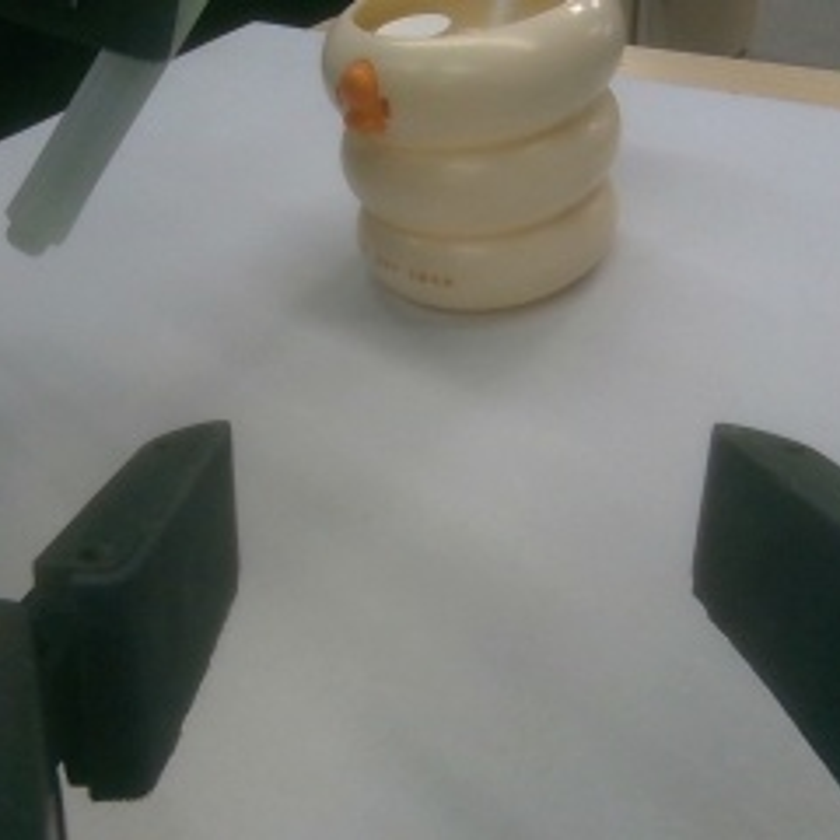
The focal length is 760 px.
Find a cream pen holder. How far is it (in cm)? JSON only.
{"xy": [467, 78], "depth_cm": 22.6}
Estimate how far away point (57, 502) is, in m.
0.251
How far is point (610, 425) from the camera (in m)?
0.240
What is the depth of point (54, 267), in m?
0.364
